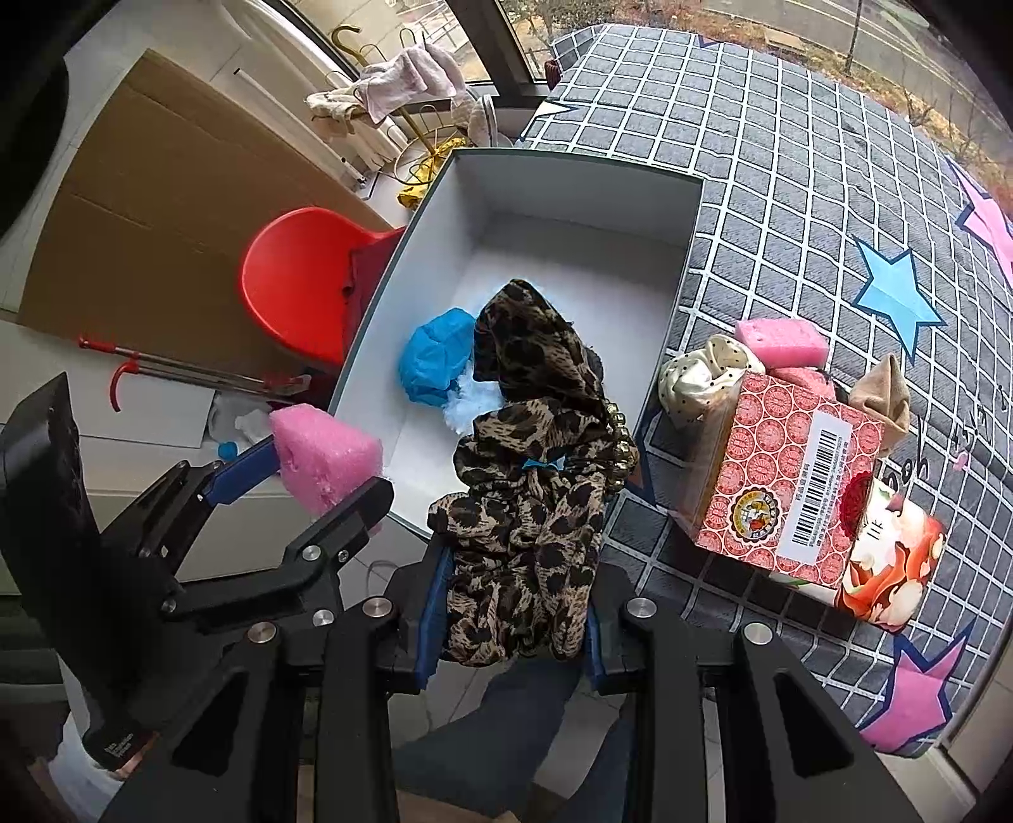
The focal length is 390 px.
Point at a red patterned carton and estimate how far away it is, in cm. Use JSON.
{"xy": [768, 507], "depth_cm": 13.1}
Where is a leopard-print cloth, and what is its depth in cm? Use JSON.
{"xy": [525, 530], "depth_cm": 9.7}
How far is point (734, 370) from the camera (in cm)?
22.1
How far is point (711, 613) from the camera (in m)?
0.249
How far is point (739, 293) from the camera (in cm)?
27.4
